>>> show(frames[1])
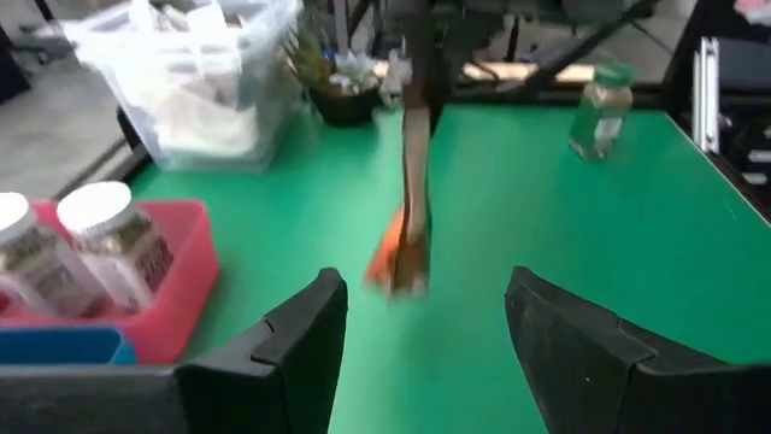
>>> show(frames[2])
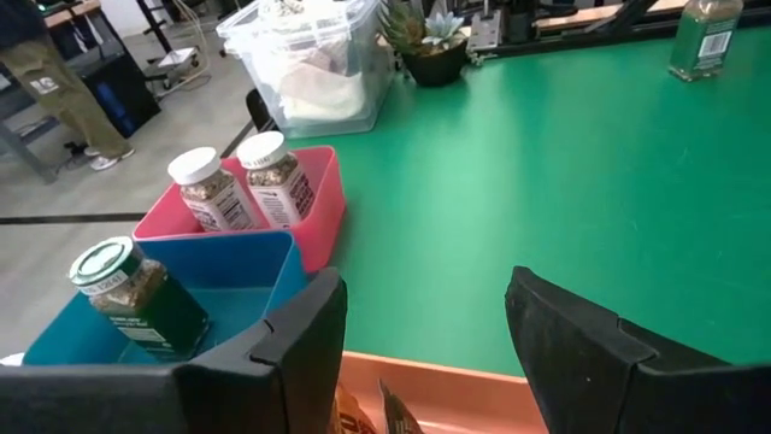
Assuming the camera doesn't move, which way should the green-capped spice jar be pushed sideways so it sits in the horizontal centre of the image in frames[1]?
Left
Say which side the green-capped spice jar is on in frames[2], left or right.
Left
